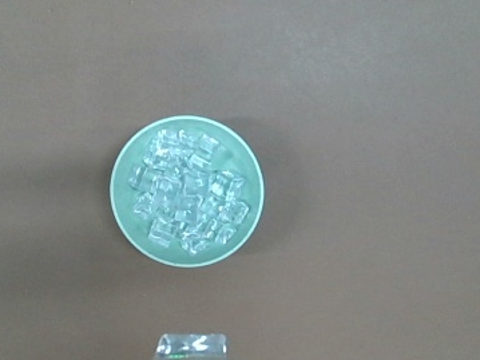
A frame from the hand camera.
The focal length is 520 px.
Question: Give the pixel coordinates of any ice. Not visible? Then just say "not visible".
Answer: (185, 190)

